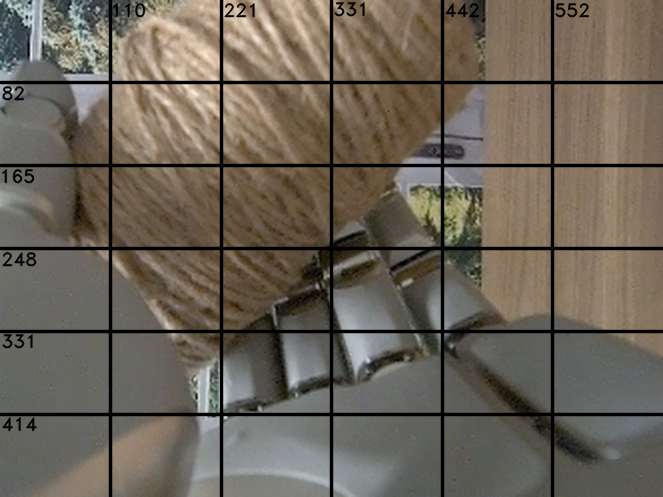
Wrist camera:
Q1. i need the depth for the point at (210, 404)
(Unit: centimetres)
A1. approx. 44.1 cm

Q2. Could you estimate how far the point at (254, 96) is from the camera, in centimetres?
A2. approx. 8.4 cm

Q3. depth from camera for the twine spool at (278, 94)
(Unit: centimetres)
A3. approx. 8.5 cm

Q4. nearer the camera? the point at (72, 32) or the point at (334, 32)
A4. the point at (334, 32)

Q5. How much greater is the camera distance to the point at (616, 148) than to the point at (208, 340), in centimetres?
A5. approx. 23.3 cm

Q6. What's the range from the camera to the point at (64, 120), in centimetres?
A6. approx. 9.0 cm

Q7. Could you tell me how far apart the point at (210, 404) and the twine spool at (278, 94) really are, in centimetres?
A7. approx. 41.4 cm

